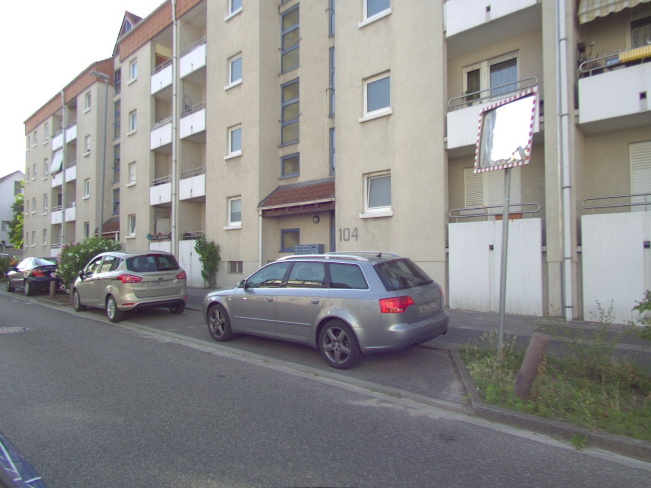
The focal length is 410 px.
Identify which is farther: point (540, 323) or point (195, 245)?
point (195, 245)

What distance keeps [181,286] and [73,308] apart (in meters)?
3.57

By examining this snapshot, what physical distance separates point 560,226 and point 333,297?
19.1 feet

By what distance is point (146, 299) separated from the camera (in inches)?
354

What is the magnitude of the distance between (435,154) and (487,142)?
4.44 metres

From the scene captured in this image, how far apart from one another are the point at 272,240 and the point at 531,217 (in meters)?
8.85

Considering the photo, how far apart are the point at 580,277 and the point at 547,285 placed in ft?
2.07

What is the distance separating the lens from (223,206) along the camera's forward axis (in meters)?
16.2

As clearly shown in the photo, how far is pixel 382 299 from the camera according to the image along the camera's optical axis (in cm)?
491

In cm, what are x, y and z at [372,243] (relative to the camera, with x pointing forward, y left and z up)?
(1151, -133, 1)

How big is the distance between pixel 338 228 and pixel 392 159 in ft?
8.52

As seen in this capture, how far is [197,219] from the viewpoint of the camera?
1937 cm

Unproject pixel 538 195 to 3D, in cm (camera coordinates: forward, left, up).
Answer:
(987, -515, 114)

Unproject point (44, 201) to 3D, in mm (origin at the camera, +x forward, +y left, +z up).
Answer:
(32411, 22616, 3334)

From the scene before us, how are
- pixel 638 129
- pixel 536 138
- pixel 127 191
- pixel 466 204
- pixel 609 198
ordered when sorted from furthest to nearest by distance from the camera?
1. pixel 127 191
2. pixel 466 204
3. pixel 638 129
4. pixel 609 198
5. pixel 536 138

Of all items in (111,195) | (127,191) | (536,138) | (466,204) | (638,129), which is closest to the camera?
(536,138)

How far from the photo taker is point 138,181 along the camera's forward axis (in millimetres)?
21267

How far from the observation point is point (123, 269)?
897cm

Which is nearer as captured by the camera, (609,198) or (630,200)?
(609,198)

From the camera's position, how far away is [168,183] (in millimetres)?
21692

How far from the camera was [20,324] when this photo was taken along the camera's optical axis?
9148 mm

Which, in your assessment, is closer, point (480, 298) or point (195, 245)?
point (480, 298)

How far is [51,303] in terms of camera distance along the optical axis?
42.6ft
